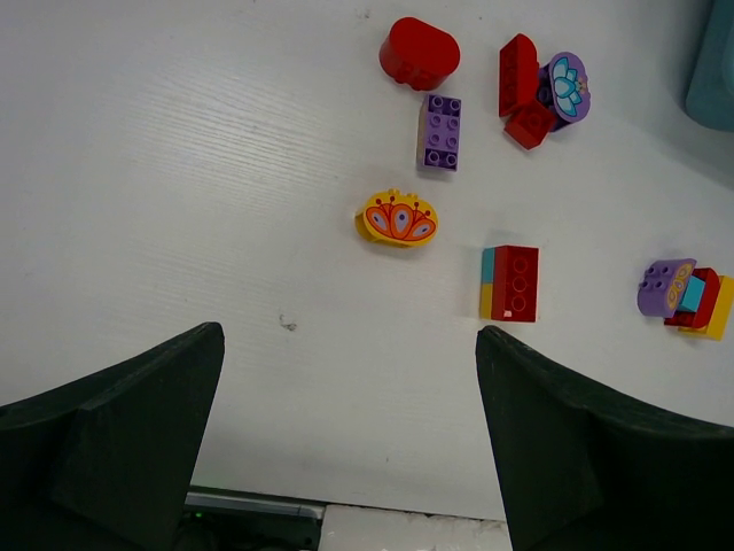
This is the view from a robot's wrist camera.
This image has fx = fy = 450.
Estimate depth: the yellow brick near (715,330).

0.435 metres

Find the true width of the yellow-orange lego near (393,218).

0.040 metres

Which of the purple brick near (666,278) or the yellow-orange lego near (393,218) is the shorter distance from the camera?

the yellow-orange lego

Please, the length of the yellow-orange lego near (393,218)?

0.065 metres

Based on this photo, what's the distance between the yellow-orange lego near (393,218) and the yellow brick near (715,330)?

0.345 metres

Along whichever side is longest, how long is the purple brick near (666,278)?

0.057 metres

